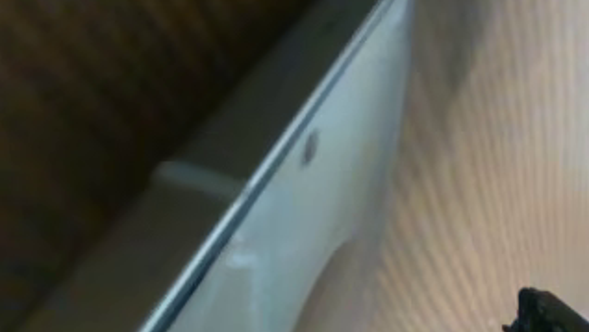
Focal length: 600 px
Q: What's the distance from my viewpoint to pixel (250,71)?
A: Roughly 0.086 metres from the viewpoint.
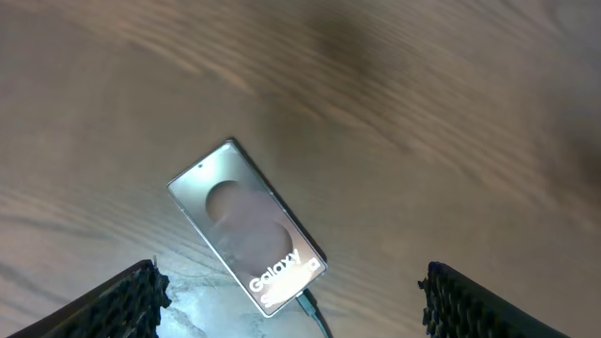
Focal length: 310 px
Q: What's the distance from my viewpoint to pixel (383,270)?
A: Roughly 0.332 metres from the viewpoint.
